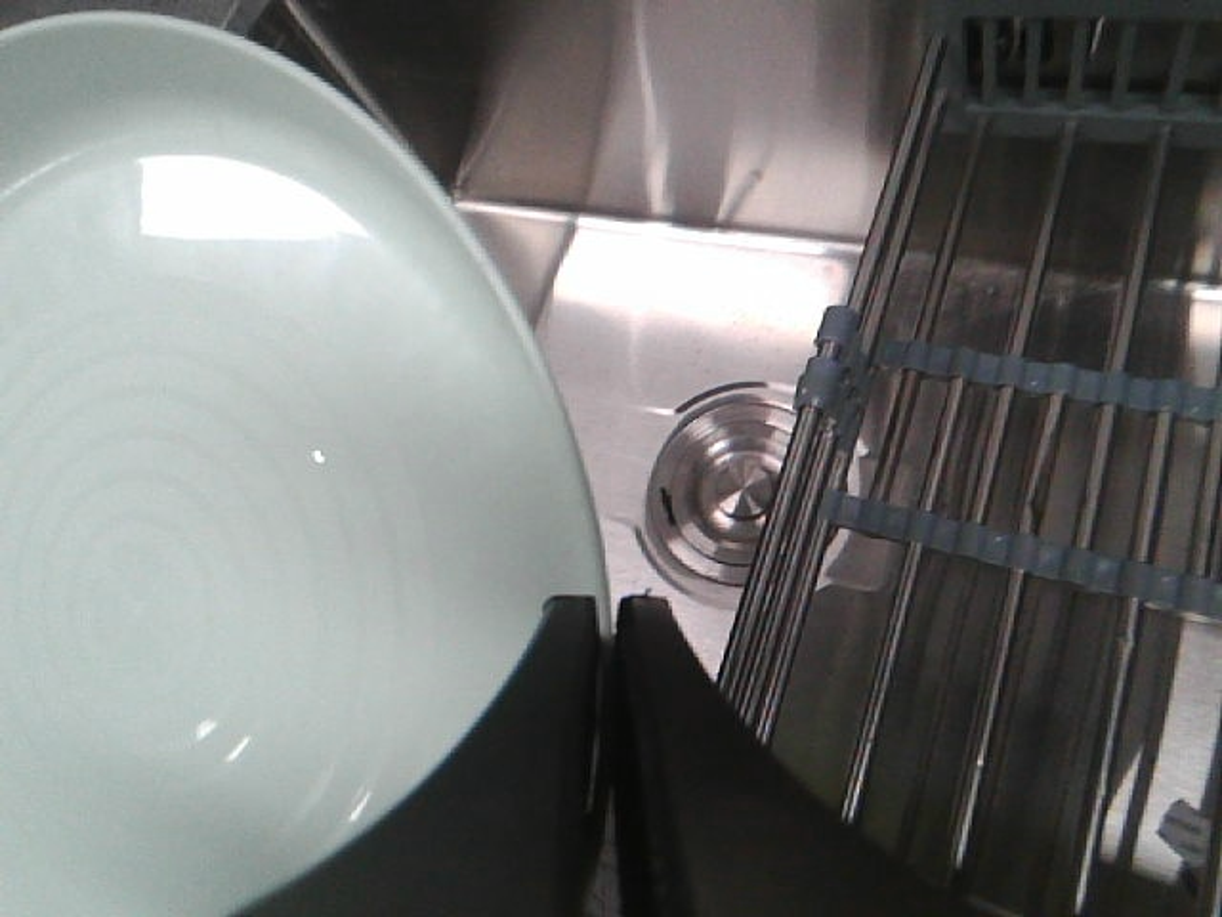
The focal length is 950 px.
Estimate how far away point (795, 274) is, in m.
0.566
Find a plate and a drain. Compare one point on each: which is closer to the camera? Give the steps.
Plate: pixel (294, 497), depth ≈ 14.7 cm
Drain: pixel (718, 463), depth ≈ 54.2 cm
Compare the depths: 14.7 < 54.2
Answer: plate
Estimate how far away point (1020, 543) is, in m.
0.330
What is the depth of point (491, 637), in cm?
13.6
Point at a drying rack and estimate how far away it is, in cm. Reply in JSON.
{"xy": [1003, 411], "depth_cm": 34.6}
